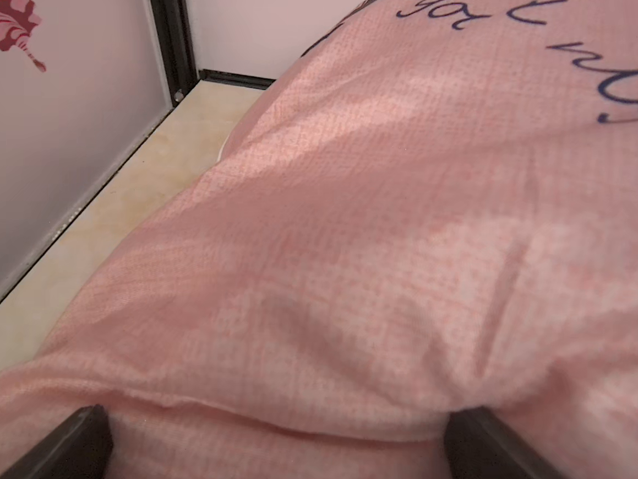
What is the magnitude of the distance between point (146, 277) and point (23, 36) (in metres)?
0.285

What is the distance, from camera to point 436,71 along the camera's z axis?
0.145 metres

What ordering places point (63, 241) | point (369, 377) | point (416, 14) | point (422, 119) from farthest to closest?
1. point (63, 241)
2. point (416, 14)
3. point (422, 119)
4. point (369, 377)

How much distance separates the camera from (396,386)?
9.3cm

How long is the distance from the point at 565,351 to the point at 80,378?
4.89 inches

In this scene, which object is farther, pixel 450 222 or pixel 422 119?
pixel 422 119

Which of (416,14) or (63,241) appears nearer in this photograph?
(416,14)

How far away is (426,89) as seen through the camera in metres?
0.141

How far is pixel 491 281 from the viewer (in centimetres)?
9.6

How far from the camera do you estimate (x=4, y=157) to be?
0.270 metres

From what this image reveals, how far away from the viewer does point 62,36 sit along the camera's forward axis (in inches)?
11.83

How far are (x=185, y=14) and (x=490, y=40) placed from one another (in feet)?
1.319

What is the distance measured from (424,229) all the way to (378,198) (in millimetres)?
17

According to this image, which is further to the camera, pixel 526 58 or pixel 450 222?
pixel 526 58

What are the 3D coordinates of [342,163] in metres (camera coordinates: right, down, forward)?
(0.007, -0.025, 0.130)

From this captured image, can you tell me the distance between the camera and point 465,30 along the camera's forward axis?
0.158m

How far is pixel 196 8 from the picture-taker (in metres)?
0.426

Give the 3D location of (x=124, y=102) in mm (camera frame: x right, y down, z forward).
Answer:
(-224, -147, 394)

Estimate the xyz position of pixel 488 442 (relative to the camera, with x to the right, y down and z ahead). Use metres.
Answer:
(0.034, 0.039, 0.083)

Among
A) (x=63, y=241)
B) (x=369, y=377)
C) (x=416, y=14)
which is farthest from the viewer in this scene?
(x=63, y=241)

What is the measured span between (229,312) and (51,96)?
0.331m

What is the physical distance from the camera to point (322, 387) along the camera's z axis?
9.3 cm

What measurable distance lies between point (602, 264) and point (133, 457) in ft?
0.390
